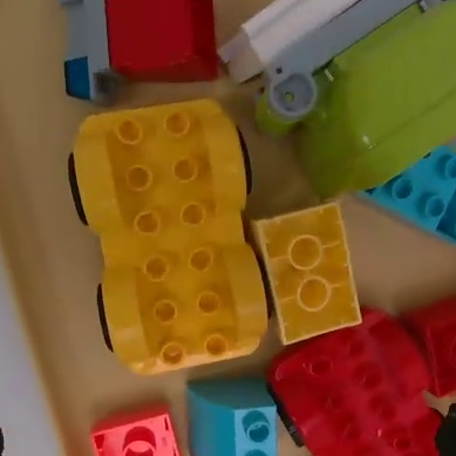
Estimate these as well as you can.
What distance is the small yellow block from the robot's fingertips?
87mm
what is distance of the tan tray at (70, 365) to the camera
186mm
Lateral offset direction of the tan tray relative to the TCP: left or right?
left
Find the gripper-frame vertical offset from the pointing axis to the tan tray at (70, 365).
down 47mm
